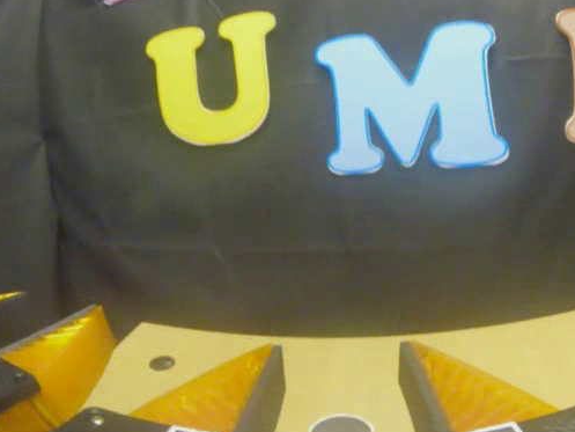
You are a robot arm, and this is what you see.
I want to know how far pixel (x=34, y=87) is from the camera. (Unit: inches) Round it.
38
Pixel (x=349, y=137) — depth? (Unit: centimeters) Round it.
70
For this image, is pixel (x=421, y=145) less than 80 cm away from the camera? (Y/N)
Y
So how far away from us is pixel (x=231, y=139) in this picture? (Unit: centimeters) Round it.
78
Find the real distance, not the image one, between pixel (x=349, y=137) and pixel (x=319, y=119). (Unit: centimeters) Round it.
7
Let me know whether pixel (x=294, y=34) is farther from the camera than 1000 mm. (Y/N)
N
